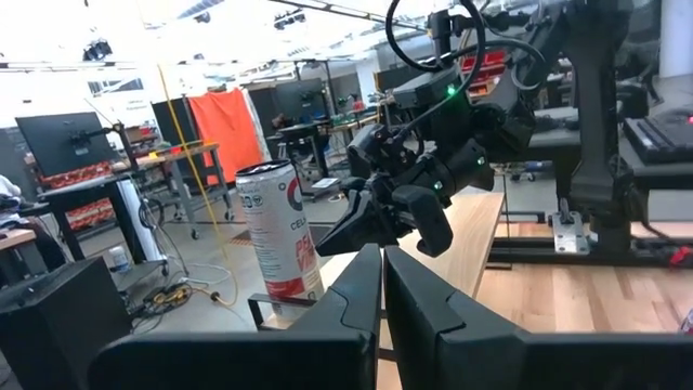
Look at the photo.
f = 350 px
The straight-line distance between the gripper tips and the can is 0.231 m.
